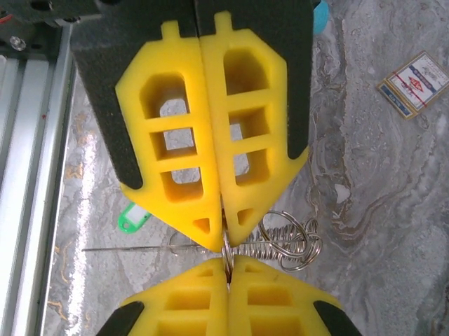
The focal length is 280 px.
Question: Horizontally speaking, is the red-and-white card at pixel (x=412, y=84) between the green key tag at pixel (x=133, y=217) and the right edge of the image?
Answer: yes

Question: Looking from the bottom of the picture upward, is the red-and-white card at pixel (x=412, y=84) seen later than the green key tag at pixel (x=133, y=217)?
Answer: yes

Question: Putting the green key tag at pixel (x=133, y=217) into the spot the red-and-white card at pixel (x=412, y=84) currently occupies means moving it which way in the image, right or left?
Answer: right

